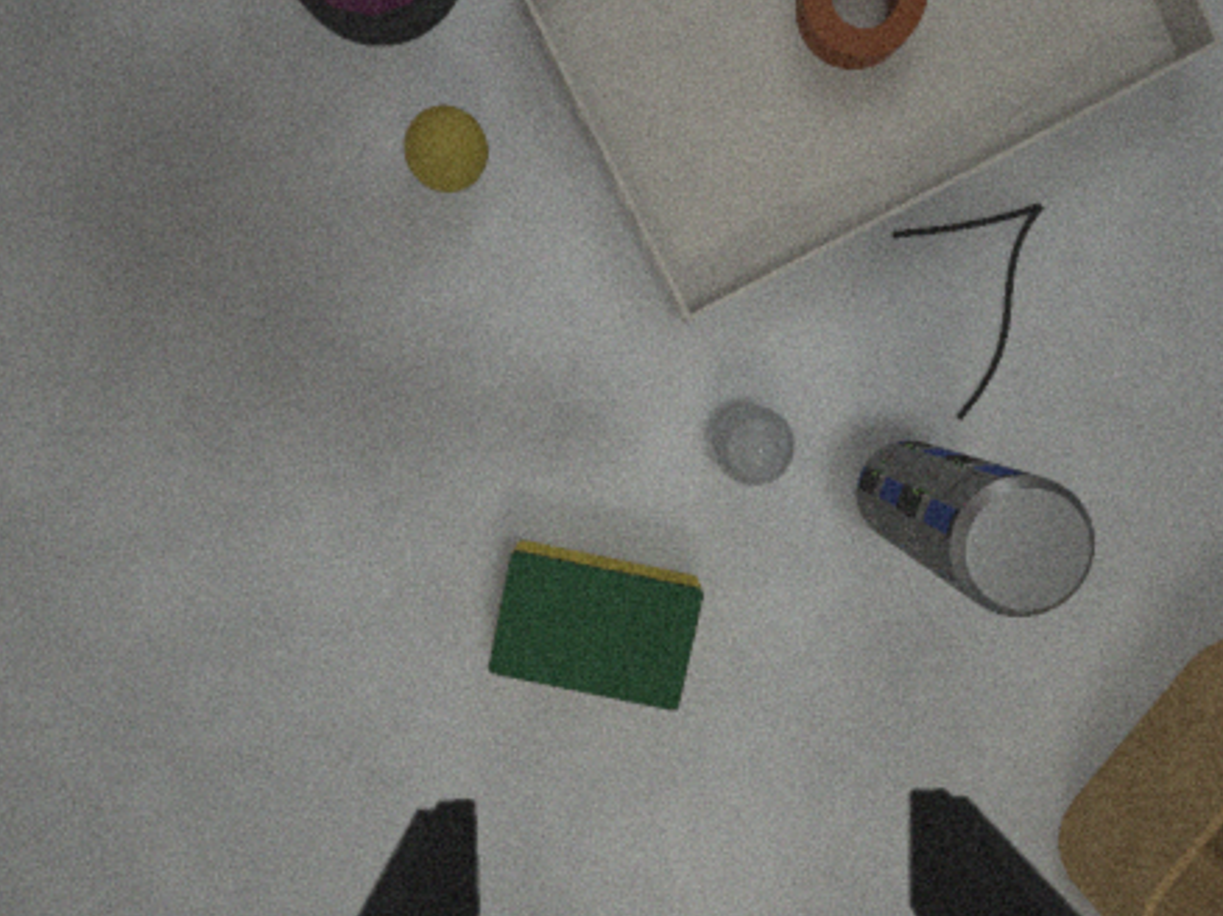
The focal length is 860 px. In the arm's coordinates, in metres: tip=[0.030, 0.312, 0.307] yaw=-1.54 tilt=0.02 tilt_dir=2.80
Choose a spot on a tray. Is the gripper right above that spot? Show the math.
Tray: at (802, 127)
Going straight down, the gripper lands at: (640, 493)
Gap right in the image ≈ 0.085 m
Gap up in the image ≈ 0.180 m
Image right, in the arm's axes = (cos(yaw), sin(yaw)) = (cos(-1.54), sin(-1.54)) = (0.031, -1.000)
Image up, in the arm's axes = (-sin(yaw), cos(yaw)) = (1.000, 0.031)
Move = gap right * image right + gap up * image up = 0.085 * (0.031, -1.000) + 0.180 * (1.000, 0.031) = (0.183, -0.079) m
Target = tip + move = (0.030, 0.312) + (0.183, -0.079) = (0.213, 0.233) m
Length of the move = sqrt(0.183^2 + (-0.079)^2) = 0.199 m
Lined up (within 0.02 m)? 0.199 >= 0.02, so no
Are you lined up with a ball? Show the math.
Ball: at (755, 445)
Going straight down, the gripper lands at: (640, 493)
Gap right in the image ≈ 0.054 m
Gap up in the image ≈ 0.027 m
Image right, in the arm's axes = (cos(yaw), sin(yaw)) = (cos(-1.54), sin(-1.54)) = (0.031, -1.000)
Image up, in the arm's axes = (-sin(yaw), cos(yaw)) = (1.000, 0.031)
Move = gap right * image right + gap up * image up = 0.054 * (0.031, -1.000) + 0.027 * (1.000, 0.031) = (0.029, -0.053) m
Target = tip + move = (0.030, 0.312) + (0.029, -0.053) = (0.059, 0.259) m
Length of the move = sqrt(0.029^2 + (-0.053)^2) = 0.060 m
Lined up (within 0.02 m)? 0.060 >= 0.02, so no
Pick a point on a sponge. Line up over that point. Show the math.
Sponge: at (596, 624)
Going straight down, the gripper lands at: (640, 493)
Gap right in the image ≈ -0.024 m
Gap up in the image ≈ -0.059 m
Image right, in the arm's axes = (cos(yaw), sin(yaw)) = (cos(-1.54), sin(-1.54)) = (0.031, -1.000)
Image up, in the arm's axes = (-sin(yaw), cos(yaw)) = (1.000, 0.031)
Move = gap right * image right + gap up * image up = -0.024 * (0.031, -1.000) + (-0.059) * (1.000, 0.031) = (-0.060, 0.022) m
Target = tip + move = (0.030, 0.312) + (-0.060, 0.022) = (-0.030, 0.334) m
Length of the move = sqrt((-0.060)^2 + 0.022^2) = 0.064 m
Lined up already (within 0.02 m)? 0.064 >= 0.02, so no
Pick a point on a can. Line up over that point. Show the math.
Can: at (978, 526)
Going straight down, the gripper lands at: (640, 493)
Gap right in the image ≈ 0.119 m
Gap up in the image ≈ 0.006 m (measured in the arm's xy plane; from this camera angle, the point appears below the landing spot)
Image right, in the arm's axes = (cos(yaw), sin(yaw)) = (cos(-1.54), sin(-1.54)) = (0.031, -1.000)
Image up, in the arm's axes = (-sin(yaw), cos(yaw)) = (1.000, 0.031)
Move = gap right * image right + gap up * image up = 0.119 * (0.031, -1.000) + 0.006 * (1.000, 0.031) = (0.010, -0.119) m
Target = tip + move = (0.030, 0.312) + (0.010, -0.119) = (0.040, 0.193) m
Length of the move = sqrt(0.010^2 + (-0.119)^2) = 0.119 m
Lined up already (within 0.02 m)? 0.119 >= 0.02, so no
